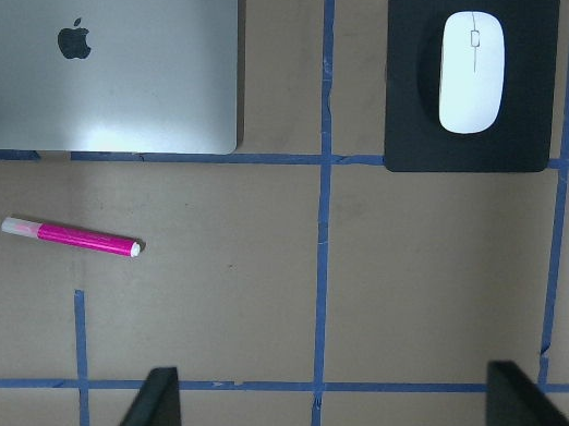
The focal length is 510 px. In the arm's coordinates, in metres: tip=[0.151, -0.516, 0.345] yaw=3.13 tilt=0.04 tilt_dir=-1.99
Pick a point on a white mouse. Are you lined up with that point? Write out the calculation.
White mouse: pixel (472, 62)
Spot straight below the gripper: (300, 224)
Gap right in the image: about 0.160 m
Gap up in the image: about 0.151 m
Image right, in the arm's axes = (cos(yaw), sin(yaw)) = (cos(3.13), sin(3.13)) = (-1.000, 0.012)
Image up, in the arm's axes = (-sin(yaw), cos(yaw)) = (-0.012, -1.000)
Move = gap right * image right + gap up * image up = 0.160 * (-1.000, 0.012) + 0.151 * (-0.012, -1.000) = (-0.162, -0.149) m
Goal = tip + move = (0.151, -0.516) + (-0.162, -0.149) = (-0.011, -0.665) m
Distance to move = sqrt((-0.162)^2 + (-0.149)^2) = 0.220 m
Lined up (within 0.02 m)? 0.220 >= 0.02, so no
